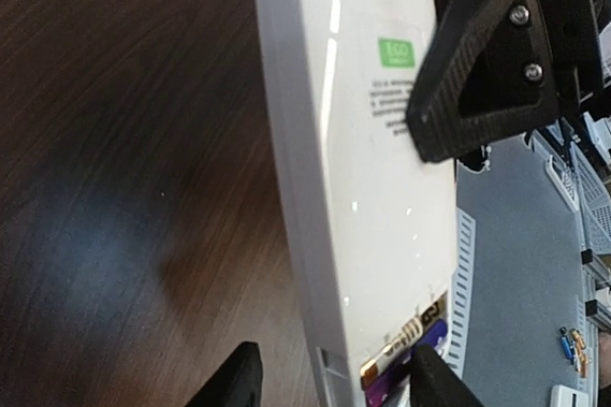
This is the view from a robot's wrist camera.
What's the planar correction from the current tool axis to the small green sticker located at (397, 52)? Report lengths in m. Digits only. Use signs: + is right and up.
0.014, 0.079
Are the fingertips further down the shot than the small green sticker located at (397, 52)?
yes
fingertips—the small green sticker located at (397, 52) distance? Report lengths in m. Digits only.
0.083
